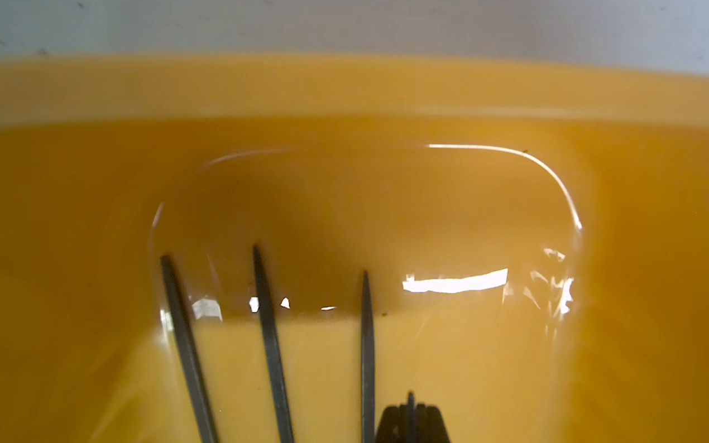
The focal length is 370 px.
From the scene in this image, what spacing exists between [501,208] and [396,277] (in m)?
0.038

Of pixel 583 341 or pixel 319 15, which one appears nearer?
pixel 319 15

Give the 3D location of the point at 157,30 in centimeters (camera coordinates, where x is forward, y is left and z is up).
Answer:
(9.8, 4.6, 4.3)

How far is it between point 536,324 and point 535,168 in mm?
53

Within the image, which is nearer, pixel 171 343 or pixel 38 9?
pixel 38 9

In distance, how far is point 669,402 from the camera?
0.289 feet

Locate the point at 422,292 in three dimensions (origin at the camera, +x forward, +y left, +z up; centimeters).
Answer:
(12.0, -2.3, -2.1)

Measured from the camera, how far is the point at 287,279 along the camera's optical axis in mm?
118

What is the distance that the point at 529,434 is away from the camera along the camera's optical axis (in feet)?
0.461

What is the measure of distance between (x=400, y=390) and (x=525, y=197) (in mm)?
76

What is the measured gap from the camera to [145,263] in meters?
0.113

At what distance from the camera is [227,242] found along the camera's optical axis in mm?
113

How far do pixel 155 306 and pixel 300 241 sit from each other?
0.143ft

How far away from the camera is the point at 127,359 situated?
0.116m

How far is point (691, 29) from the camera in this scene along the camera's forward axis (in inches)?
3.71

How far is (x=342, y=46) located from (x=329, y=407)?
10.8cm

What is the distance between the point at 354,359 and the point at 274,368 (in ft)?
0.083

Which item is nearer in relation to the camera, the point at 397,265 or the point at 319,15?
the point at 319,15

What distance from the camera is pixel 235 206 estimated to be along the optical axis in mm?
110

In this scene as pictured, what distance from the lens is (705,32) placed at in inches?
3.71

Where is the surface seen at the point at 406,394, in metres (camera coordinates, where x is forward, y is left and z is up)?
(0.133, -0.019, -0.057)
